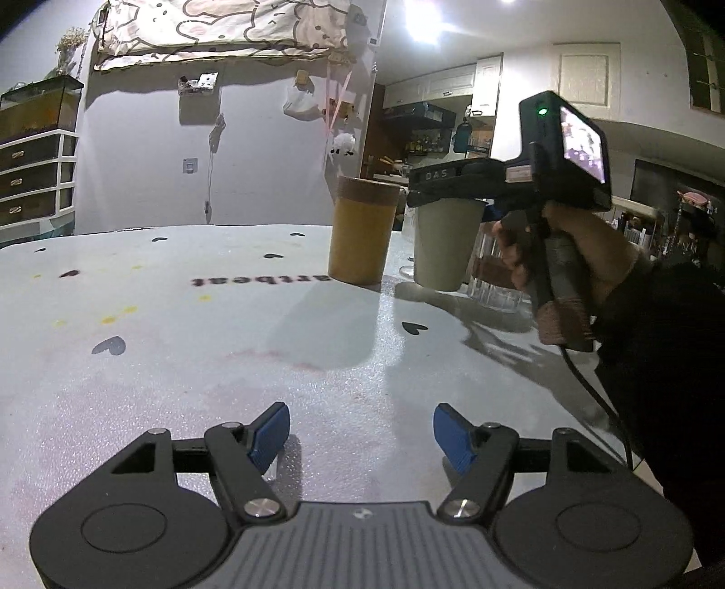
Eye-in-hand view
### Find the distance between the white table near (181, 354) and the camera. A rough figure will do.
209 millimeters

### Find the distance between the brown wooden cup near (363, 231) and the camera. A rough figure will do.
365 millimeters

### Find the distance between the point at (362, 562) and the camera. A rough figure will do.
47 millimeters

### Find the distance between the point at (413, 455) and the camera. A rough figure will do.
161 millimeters

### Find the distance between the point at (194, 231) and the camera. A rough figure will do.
552 millimeters

